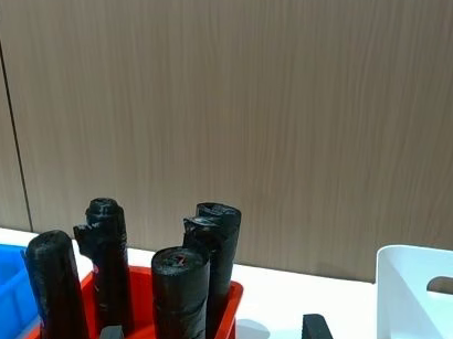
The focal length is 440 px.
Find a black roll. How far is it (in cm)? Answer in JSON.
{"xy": [179, 268], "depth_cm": 32.6}
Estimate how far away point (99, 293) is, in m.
0.476
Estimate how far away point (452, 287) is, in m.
0.575
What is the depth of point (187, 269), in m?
0.325
